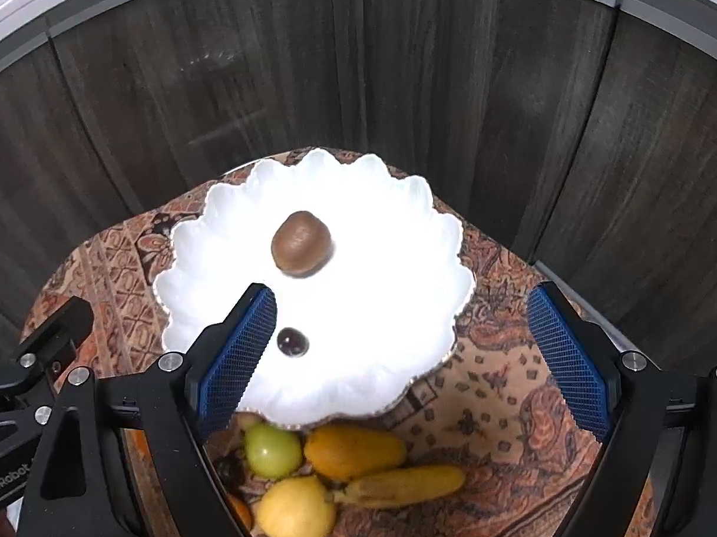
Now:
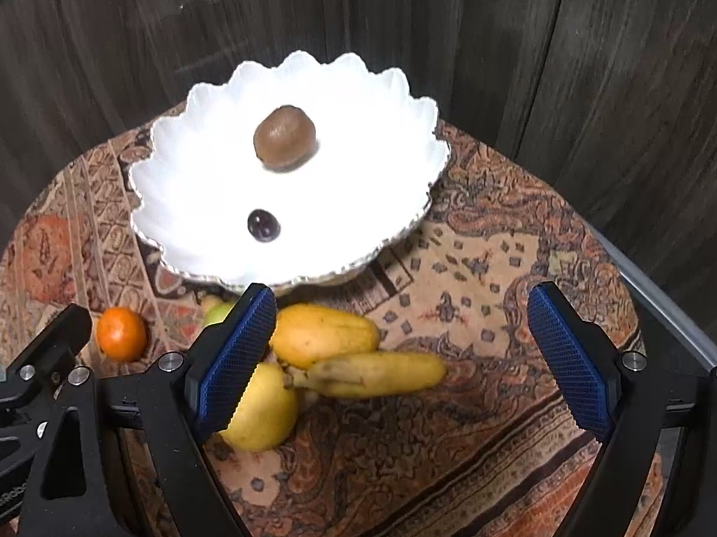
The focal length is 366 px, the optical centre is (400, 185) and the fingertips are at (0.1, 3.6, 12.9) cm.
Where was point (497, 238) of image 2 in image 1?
[516, 351]
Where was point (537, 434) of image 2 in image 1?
[542, 525]
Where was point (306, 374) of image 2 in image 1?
[344, 492]
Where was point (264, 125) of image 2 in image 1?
[282, 231]
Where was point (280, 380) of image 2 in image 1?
[321, 496]
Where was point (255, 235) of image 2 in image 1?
[285, 352]
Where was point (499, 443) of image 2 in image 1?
[509, 532]
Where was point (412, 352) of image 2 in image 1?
[436, 463]
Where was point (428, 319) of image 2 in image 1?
[450, 431]
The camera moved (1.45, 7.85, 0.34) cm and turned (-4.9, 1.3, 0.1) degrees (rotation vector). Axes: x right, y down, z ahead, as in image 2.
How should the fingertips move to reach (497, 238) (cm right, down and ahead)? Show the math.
Match in image 1: (516, 351)
Lens distortion: too large to triangulate
Depth ≈ 30.5 cm
Right of the camera ≈ 8.4 cm
Down from the camera ≈ 4.6 cm
From the fingertips = (right, down, depth) − fingertips = (8.4, 4.6, 30.5) − (0.1, 3.6, 12.9) = (8.3, 1.0, 17.6) cm
Between the fingers? no
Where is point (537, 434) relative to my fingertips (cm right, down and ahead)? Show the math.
Match in image 1: (542, 525)
Lens distortion: too large to triangulate
Depth ≈ 18.9 cm
Right of the camera ≈ 9.1 cm
Down from the camera ≈ 16.6 cm
From the fingertips = (right, down, depth) − fingertips = (9.1, 16.6, 18.9) − (0.1, 3.6, 12.9) = (9.0, 13.0, 6.0) cm
Between the fingers? no
